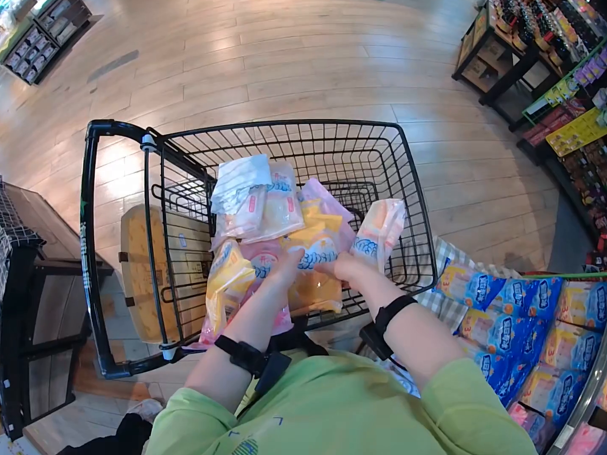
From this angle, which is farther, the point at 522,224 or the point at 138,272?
the point at 522,224

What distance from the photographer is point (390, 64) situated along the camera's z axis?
1.738 meters

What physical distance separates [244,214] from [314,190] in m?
0.192

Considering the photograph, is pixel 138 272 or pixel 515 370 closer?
pixel 138 272

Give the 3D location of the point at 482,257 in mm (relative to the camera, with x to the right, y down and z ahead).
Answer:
(1256, 190, 1503)

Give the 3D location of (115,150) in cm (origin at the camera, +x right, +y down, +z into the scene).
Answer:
(-129.3, -55.9, 141.2)

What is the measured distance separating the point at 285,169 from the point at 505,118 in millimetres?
2688

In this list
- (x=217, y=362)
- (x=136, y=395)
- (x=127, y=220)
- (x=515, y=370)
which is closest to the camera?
(x=217, y=362)

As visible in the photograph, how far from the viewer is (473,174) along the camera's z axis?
1.603 m

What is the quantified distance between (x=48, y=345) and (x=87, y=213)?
1.538 meters

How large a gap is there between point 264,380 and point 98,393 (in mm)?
2102

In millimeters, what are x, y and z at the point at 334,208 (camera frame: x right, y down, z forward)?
(75, -46, 639)

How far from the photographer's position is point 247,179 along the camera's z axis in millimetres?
601

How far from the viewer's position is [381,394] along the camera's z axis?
313mm

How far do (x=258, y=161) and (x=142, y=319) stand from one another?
18.60 inches

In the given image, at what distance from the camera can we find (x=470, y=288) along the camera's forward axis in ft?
3.106

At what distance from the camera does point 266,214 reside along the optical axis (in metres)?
0.578

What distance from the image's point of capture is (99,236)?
4.972 feet

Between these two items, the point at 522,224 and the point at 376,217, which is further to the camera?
the point at 522,224

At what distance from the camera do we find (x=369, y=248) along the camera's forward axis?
23.63 inches

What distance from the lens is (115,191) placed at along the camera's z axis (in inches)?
58.51

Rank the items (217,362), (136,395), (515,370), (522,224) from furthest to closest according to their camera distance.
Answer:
1. (522,224)
2. (136,395)
3. (515,370)
4. (217,362)

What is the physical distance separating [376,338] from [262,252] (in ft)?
0.987
